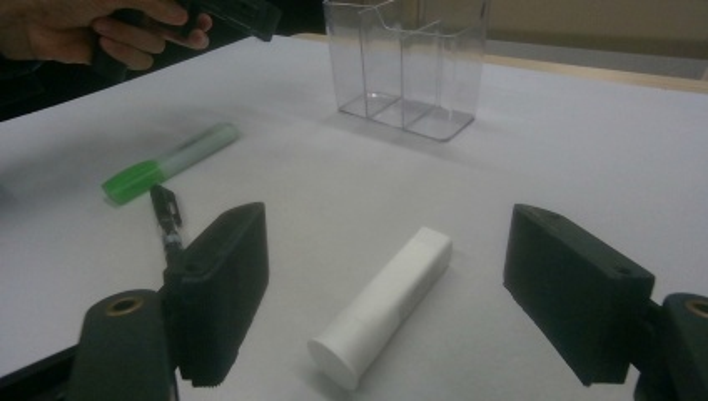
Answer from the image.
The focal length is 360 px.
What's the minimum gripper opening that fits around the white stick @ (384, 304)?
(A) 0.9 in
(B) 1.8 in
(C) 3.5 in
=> A
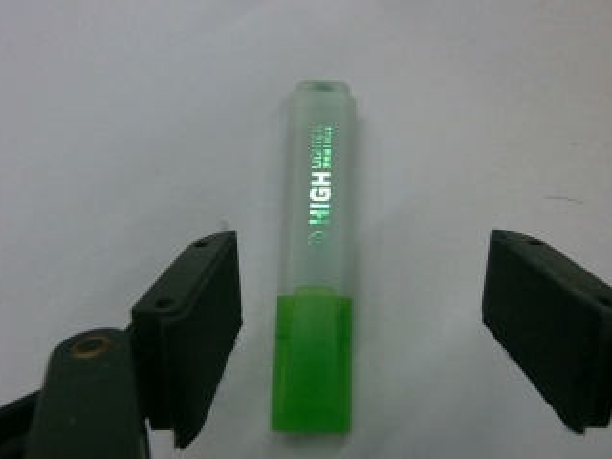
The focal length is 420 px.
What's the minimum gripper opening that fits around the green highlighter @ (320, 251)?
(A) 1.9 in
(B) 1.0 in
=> B
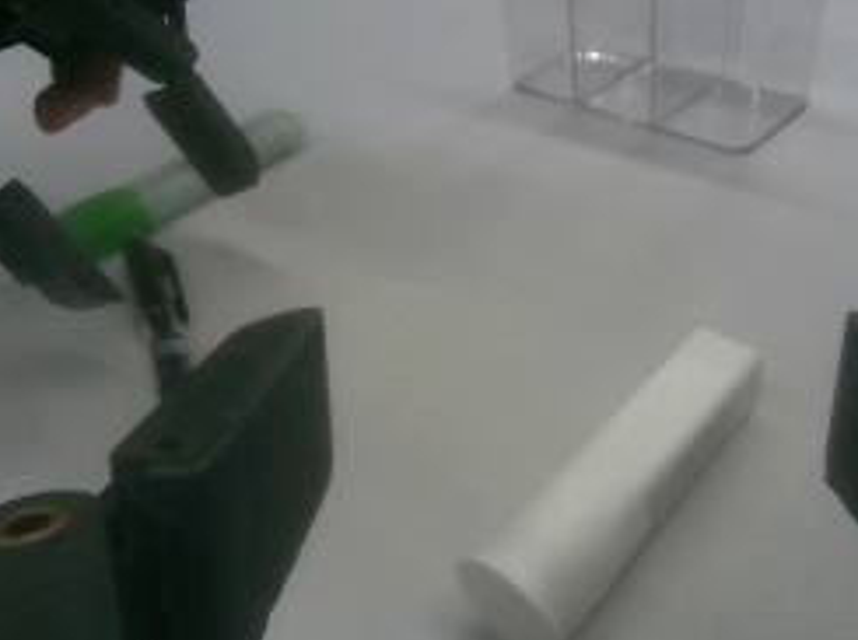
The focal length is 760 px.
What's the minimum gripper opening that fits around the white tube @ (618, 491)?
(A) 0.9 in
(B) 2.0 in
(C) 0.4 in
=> A
